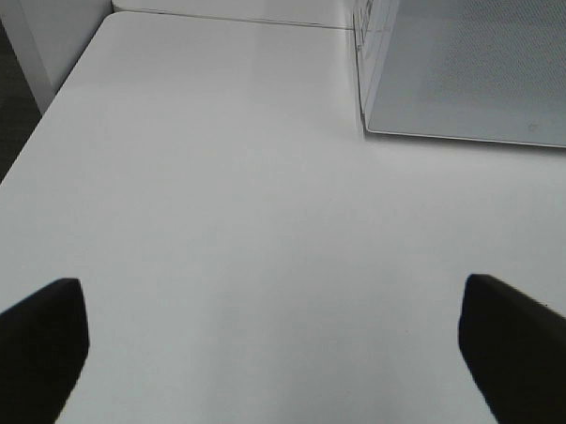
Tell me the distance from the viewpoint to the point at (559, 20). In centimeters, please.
42
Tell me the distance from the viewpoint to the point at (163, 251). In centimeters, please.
43
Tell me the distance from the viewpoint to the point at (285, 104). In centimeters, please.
58
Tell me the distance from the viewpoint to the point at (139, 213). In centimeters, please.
46
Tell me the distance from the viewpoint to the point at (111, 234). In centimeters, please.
44
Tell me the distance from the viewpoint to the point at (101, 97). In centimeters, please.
57
